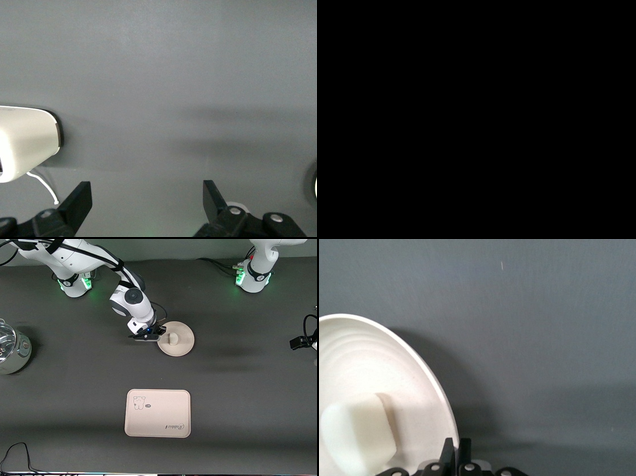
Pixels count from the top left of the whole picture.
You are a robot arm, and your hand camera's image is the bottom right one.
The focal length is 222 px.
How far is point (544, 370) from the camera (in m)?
0.179
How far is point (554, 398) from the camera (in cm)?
18.1
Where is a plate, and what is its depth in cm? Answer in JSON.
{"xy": [364, 365], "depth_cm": 17.4}
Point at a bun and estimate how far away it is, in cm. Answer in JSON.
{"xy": [358, 433], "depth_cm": 16.4}
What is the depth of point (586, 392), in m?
0.176
